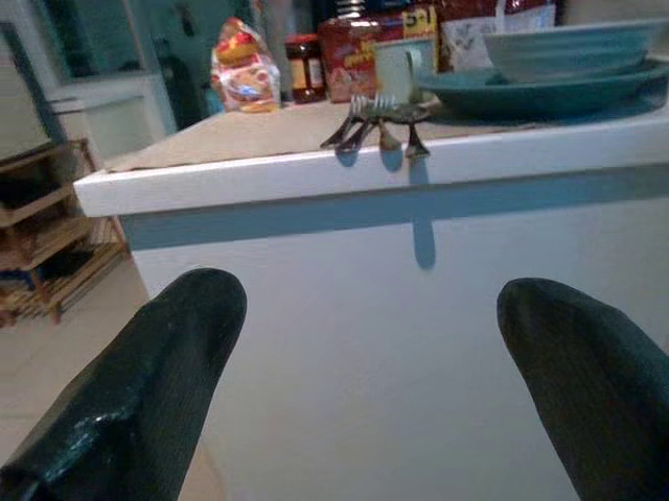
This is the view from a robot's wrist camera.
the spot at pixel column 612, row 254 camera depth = 35.6 centimeters.
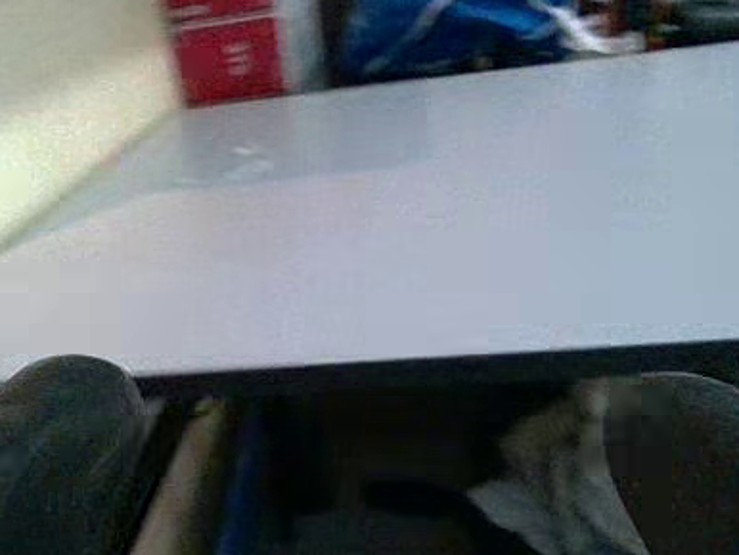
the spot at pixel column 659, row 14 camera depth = 100.7 centimeters.
